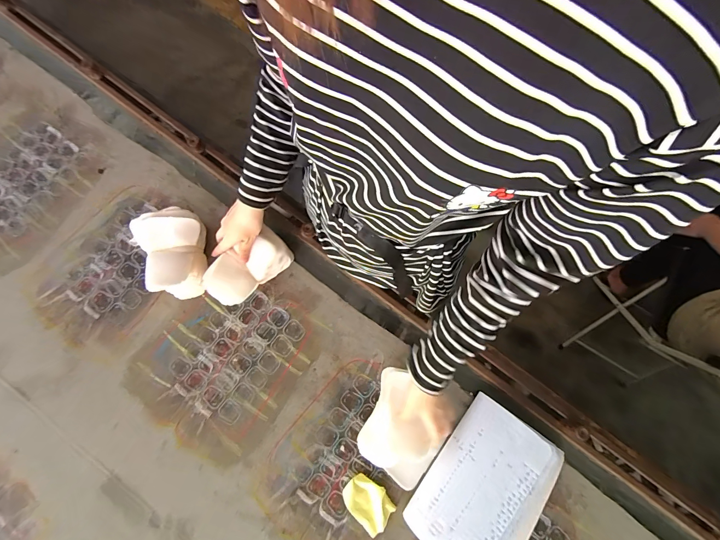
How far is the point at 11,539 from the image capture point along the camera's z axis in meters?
0.54

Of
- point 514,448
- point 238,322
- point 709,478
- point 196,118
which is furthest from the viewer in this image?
point 196,118

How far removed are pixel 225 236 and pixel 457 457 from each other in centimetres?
55.6

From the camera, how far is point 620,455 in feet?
1.84

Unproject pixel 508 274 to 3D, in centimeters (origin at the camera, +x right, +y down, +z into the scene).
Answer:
(17.8, 0.5, 37.9)

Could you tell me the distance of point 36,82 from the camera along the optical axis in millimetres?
739

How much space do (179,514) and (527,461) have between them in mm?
604

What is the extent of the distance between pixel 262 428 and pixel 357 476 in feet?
0.63

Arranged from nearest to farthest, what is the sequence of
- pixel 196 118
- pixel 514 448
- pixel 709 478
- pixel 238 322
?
pixel 514 448, pixel 238 322, pixel 709 478, pixel 196 118

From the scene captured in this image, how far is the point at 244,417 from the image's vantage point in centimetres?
58.9

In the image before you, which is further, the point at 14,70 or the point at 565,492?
the point at 14,70

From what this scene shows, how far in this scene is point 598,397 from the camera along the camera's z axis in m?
1.36

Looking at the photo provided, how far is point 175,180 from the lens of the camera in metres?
0.68

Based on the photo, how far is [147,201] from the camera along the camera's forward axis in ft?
2.19

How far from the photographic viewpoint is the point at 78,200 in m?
0.67

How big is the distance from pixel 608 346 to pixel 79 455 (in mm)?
1851

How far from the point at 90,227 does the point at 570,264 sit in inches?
33.26

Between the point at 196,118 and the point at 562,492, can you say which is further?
the point at 196,118

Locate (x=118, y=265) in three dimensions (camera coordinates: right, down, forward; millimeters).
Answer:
(-489, -9, 642)

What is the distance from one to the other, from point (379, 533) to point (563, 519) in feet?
1.07

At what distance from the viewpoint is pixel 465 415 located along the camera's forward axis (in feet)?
1.90

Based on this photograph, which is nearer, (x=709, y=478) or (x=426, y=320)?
(x=426, y=320)

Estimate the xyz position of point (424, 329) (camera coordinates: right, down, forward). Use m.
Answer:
(0.122, 0.113, 0.596)
